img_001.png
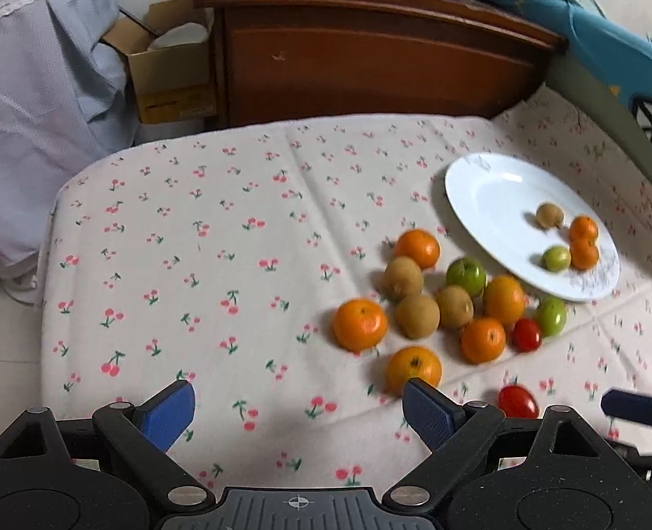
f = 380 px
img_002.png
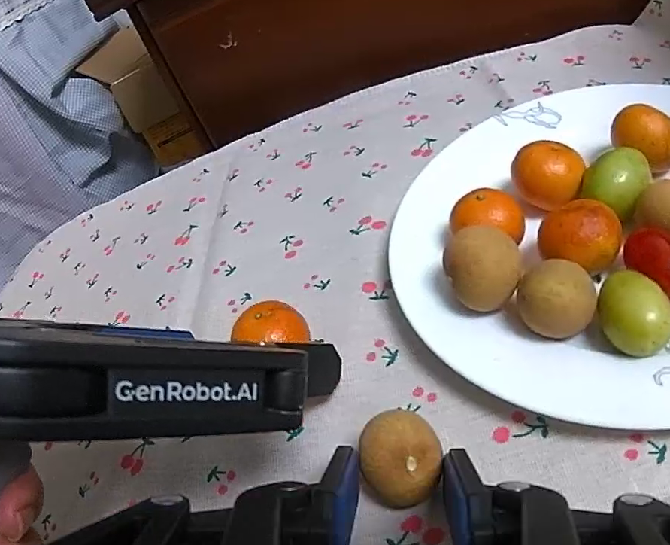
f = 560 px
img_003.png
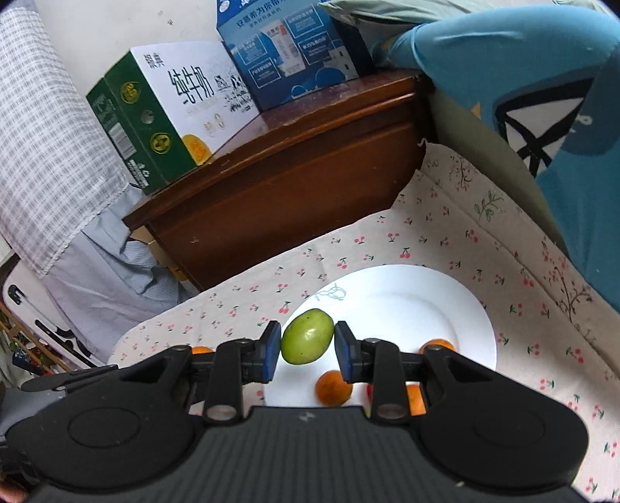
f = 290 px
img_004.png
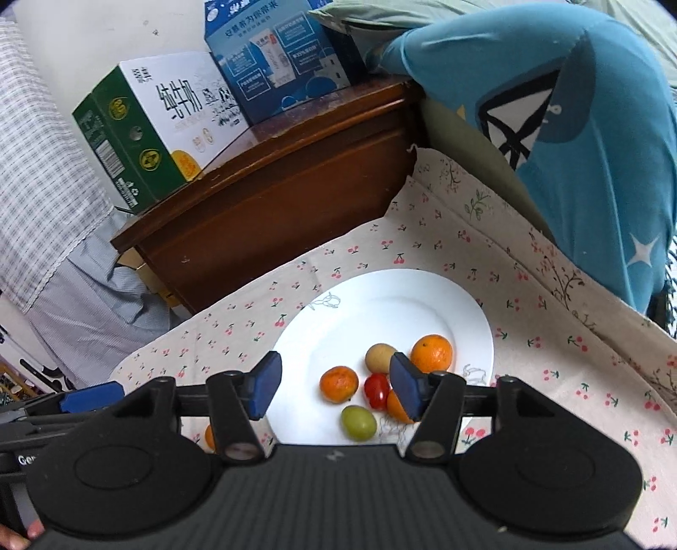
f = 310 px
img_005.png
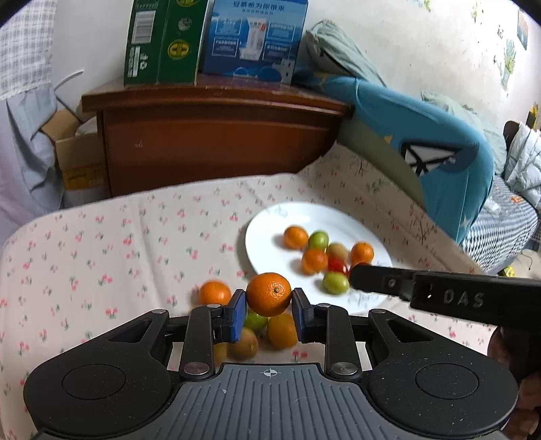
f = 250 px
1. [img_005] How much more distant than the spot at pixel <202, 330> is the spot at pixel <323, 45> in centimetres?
36.1
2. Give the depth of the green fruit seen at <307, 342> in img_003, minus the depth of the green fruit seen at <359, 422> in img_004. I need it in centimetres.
-6.8
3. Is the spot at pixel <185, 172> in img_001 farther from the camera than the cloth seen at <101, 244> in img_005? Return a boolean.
True
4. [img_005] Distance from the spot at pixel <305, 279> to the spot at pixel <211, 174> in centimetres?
27.5
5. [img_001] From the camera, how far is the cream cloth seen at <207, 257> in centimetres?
26.9
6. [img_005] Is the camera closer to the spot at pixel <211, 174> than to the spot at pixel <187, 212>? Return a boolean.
False
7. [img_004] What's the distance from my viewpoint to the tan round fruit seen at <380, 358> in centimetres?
24.0
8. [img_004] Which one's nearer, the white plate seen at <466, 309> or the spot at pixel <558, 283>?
spot at pixel <558, 283>
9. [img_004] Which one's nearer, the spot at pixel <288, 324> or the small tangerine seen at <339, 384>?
small tangerine seen at <339, 384>
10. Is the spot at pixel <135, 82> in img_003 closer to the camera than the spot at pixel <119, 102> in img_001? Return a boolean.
True
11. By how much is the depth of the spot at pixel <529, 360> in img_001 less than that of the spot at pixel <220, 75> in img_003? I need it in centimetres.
20.6
